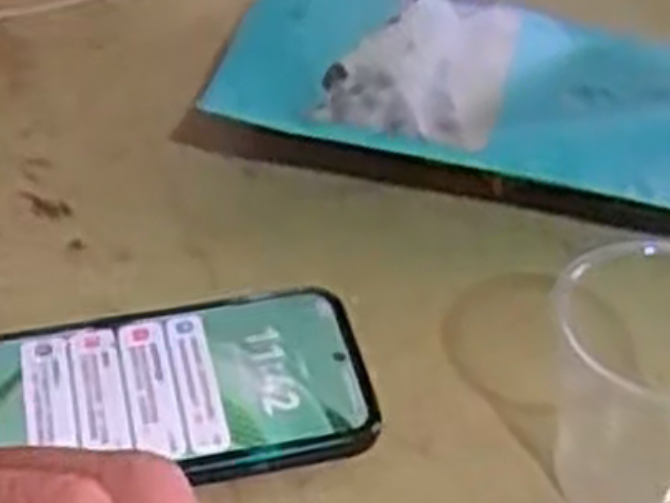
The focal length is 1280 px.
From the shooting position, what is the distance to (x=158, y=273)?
50.6 centimetres

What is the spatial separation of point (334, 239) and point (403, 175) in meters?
0.047

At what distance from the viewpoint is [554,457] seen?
43.2 cm

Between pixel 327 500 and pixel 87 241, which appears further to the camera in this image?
pixel 87 241

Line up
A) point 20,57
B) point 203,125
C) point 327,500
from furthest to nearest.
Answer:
point 20,57 → point 203,125 → point 327,500

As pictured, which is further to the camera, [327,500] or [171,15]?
[171,15]

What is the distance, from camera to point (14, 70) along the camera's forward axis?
60.6cm

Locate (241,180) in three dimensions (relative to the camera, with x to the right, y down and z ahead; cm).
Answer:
(-4.0, -3.0, 54.4)

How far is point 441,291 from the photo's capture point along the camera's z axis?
0.492 metres

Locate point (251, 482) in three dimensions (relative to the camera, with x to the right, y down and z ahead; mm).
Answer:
(-27, 75, 414)

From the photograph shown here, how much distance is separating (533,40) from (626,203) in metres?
0.138

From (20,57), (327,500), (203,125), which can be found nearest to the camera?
(327,500)

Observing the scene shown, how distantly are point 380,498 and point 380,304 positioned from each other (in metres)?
0.095

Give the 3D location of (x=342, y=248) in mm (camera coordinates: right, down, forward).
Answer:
(3, -1, 511)

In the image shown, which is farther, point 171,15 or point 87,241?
point 171,15

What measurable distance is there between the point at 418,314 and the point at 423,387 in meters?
0.038

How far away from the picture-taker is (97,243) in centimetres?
50.9

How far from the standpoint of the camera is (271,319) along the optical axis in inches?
17.98

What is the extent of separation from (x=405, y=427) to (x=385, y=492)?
28mm

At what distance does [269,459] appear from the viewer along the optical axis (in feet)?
1.367

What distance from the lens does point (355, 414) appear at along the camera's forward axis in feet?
1.398

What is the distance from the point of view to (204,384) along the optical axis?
1.443 feet

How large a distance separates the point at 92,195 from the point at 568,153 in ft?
0.637
